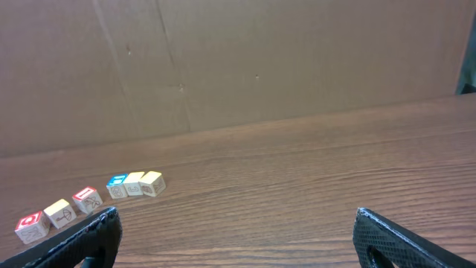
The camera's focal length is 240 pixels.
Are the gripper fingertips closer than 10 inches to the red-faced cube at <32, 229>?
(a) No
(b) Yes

(a) No

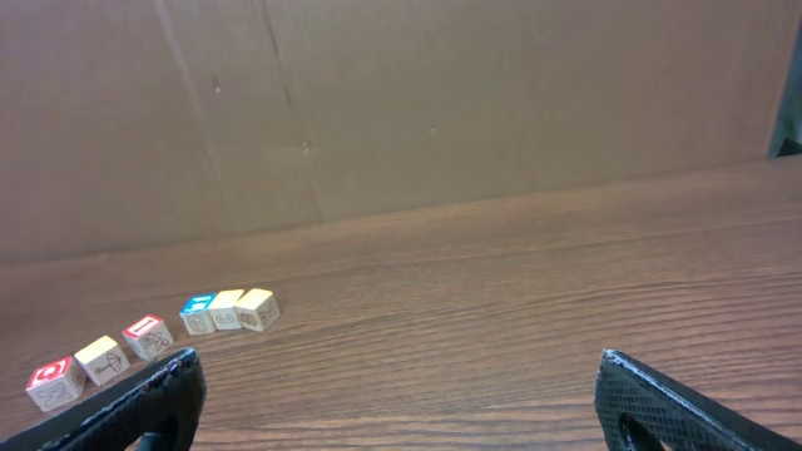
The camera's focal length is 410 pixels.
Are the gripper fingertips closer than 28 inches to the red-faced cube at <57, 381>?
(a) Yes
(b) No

(a) Yes

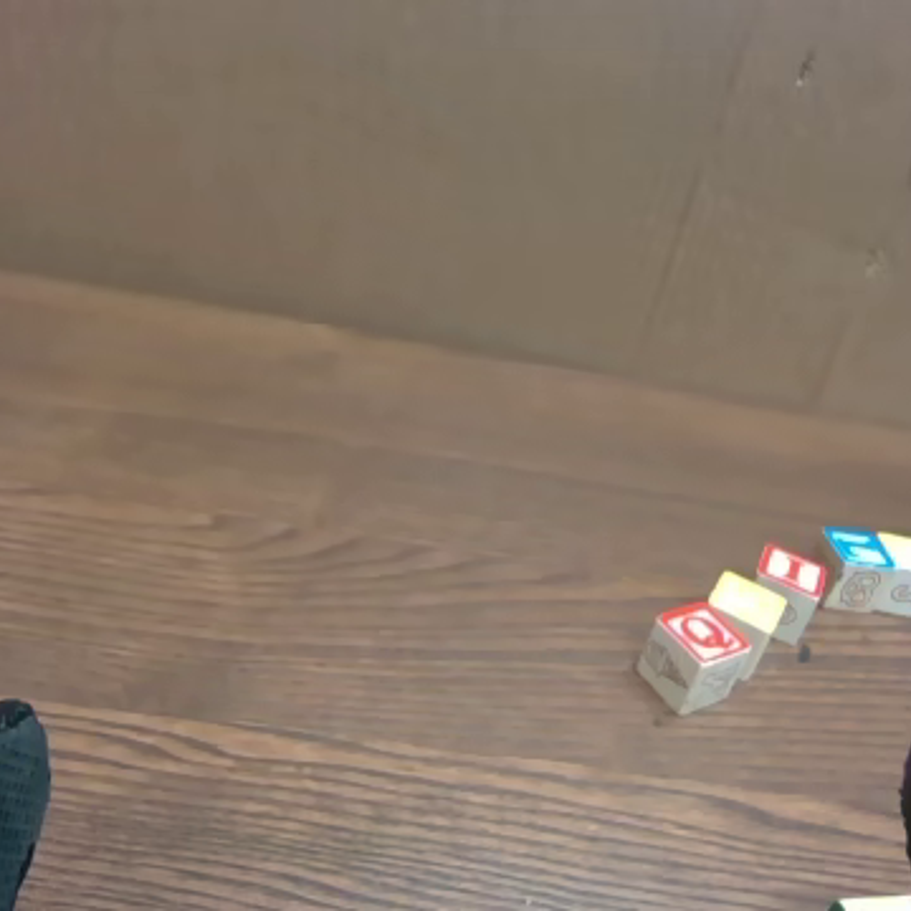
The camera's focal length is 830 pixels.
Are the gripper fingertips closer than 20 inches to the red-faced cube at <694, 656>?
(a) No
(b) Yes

(b) Yes

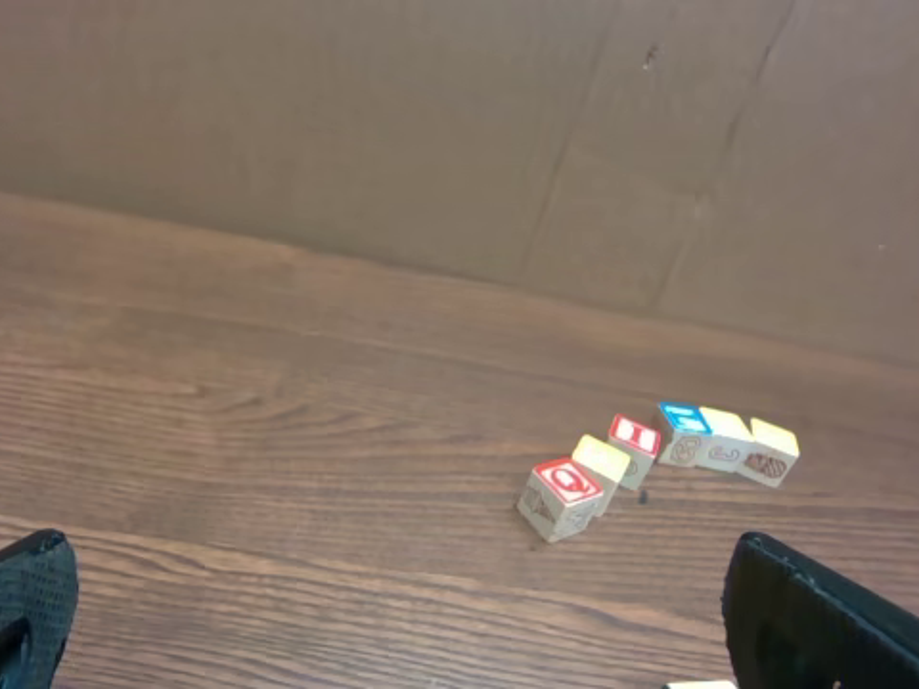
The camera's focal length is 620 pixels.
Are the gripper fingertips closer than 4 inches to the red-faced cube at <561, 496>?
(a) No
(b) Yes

(a) No

